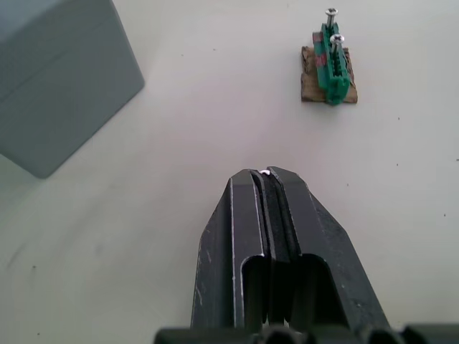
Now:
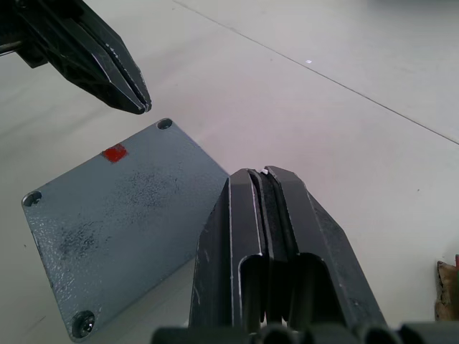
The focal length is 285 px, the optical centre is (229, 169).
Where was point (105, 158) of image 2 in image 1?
out of view
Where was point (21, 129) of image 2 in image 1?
out of view
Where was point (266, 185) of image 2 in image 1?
on the gripper
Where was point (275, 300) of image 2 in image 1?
on the gripper
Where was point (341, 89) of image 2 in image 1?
out of view
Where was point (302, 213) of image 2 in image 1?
on the gripper
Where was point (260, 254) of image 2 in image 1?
on the gripper
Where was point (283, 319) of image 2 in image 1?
on the gripper
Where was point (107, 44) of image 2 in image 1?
out of view
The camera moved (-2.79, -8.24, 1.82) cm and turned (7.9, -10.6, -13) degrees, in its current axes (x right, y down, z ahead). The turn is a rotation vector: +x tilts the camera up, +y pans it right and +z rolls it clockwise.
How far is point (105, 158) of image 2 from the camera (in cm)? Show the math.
Same point in image 1: out of view, so can't triangulate
Depth by eye: about 13.4 cm
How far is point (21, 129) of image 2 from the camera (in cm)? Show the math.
Same point in image 1: out of view, so can't triangulate
Depth by eye: about 23.2 cm
